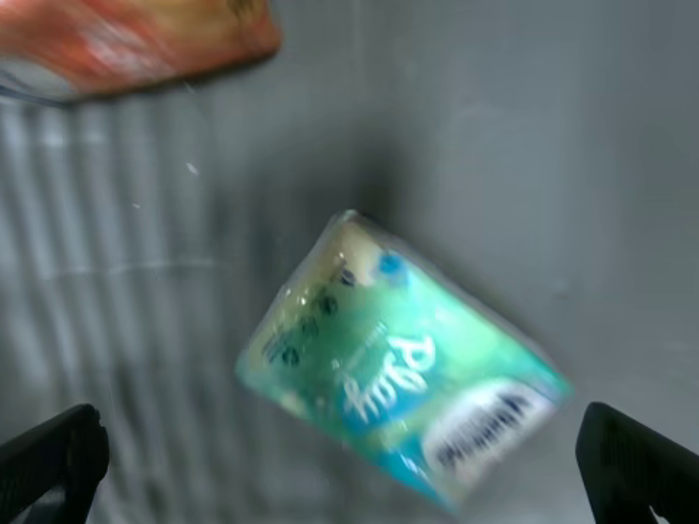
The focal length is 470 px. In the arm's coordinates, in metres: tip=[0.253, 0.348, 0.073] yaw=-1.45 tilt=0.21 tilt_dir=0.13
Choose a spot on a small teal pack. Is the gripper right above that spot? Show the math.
Small teal pack: at (382, 355)
Going straight down, the gripper lands at: (340, 331)
Error right in the picture ≈ 0.011 m
Error up in the picture ≈ 0.002 m
Picture right, in the arm's axes = (cos(yaw), sin(yaw)) = (cos(-1.45), sin(-1.45)) = (0.121, -0.993)
Picture up, in the arm's axes = (-sin(yaw), cos(yaw)) = (0.993, 0.121)
Move = error right × picture right + error up × picture up = 0.011 × (0.121, -0.993) + 0.002 × (0.993, 0.121) = (0.003, -0.011) m
New position = tip + move = (0.253, 0.348) + (0.003, -0.011) = (0.256, 0.337) m
Length of the move = √(0.003² + (-0.011)²) = 0.011 m
Lined up (within 0.02 m)? 0.011 < 0.02, so yes
